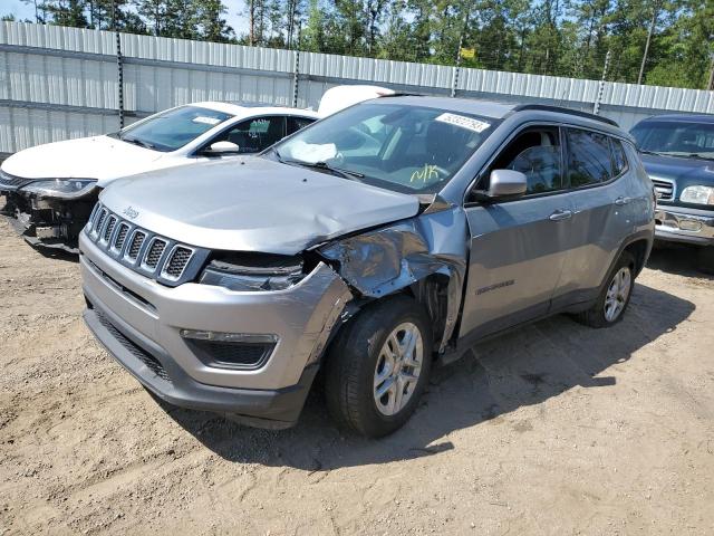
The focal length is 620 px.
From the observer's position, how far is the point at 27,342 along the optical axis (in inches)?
165

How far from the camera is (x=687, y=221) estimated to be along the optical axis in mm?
7629

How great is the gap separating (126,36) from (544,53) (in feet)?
121

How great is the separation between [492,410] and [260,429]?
147cm

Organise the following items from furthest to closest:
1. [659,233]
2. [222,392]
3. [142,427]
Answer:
[659,233] → [142,427] → [222,392]

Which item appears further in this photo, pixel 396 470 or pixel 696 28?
pixel 696 28

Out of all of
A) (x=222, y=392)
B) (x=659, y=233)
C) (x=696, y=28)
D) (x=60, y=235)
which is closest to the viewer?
(x=222, y=392)

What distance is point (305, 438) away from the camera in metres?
3.38

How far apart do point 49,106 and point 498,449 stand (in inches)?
433

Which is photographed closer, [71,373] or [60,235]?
[71,373]

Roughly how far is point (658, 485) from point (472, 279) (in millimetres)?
1478

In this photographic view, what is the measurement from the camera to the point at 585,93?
1404cm

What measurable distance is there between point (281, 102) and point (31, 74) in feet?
15.0

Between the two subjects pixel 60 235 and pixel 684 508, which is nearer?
pixel 684 508

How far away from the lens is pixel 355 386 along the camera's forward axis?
3.08 m

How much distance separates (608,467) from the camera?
3420 mm

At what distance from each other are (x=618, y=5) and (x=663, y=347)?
48.5 meters

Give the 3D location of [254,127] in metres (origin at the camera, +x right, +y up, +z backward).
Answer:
(-1.17, 1.60, -7.09)

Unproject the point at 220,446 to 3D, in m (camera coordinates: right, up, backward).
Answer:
(-0.72, -0.93, -3.25)

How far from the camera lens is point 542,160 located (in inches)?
171

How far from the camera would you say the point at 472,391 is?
412 cm

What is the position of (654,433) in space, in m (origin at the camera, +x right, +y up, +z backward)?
(1.84, -1.02, -3.83)

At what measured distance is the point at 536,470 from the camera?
333 cm
